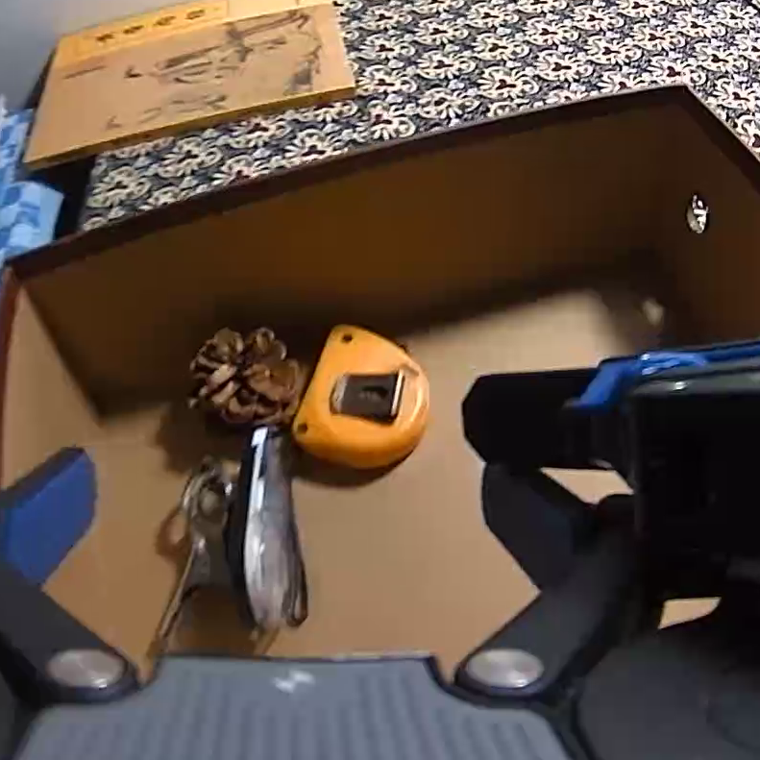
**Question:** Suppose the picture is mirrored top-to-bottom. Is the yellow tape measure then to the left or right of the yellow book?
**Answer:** right

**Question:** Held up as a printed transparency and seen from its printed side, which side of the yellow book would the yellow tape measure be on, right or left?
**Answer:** right

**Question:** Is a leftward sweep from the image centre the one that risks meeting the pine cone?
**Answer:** yes

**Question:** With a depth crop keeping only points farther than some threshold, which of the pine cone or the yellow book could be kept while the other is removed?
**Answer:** the yellow book

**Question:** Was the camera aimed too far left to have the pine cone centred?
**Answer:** no

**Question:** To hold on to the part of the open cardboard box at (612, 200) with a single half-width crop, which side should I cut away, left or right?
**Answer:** left

